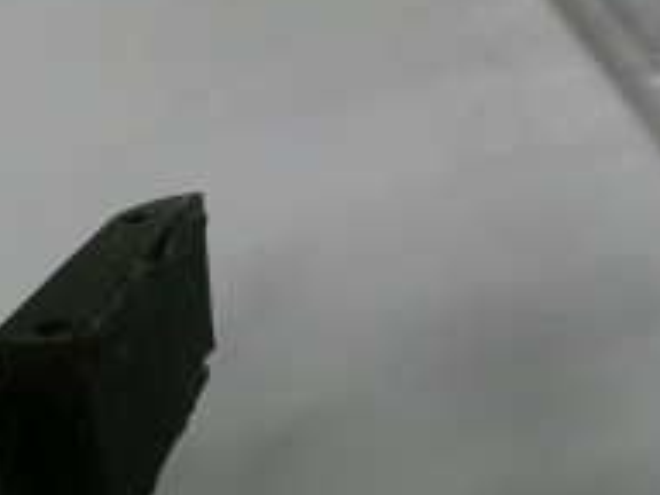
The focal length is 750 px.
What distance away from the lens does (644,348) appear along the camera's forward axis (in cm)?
12.4

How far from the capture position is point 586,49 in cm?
16.0

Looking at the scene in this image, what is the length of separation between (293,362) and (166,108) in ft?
0.210

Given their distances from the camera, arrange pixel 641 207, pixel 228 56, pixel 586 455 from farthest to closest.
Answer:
pixel 228 56 > pixel 641 207 > pixel 586 455

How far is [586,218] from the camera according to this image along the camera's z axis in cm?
13.8

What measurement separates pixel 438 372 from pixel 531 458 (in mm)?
20

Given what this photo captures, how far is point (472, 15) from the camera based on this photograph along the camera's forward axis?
167mm

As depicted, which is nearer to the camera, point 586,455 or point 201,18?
point 586,455

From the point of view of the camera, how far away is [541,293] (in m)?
0.131

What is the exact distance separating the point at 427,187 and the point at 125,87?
0.227 feet

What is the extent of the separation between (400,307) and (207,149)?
5.2cm

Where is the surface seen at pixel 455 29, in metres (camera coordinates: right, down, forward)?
(0.029, -0.050, 0.165)

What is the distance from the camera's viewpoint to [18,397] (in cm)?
6.8

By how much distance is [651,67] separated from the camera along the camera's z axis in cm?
15.6

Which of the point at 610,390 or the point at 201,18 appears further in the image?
the point at 201,18

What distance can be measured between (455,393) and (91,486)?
0.068m

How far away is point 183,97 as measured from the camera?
0.523 feet

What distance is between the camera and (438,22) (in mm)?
167

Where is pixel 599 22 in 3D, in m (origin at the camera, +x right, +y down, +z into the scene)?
(0.062, -0.052, 0.164)

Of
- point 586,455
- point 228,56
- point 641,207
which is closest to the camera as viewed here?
point 586,455

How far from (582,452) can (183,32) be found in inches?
4.77

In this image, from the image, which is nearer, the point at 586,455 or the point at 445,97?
the point at 586,455

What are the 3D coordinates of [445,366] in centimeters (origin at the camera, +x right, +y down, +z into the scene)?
(2.0, 2.0, 12.6)
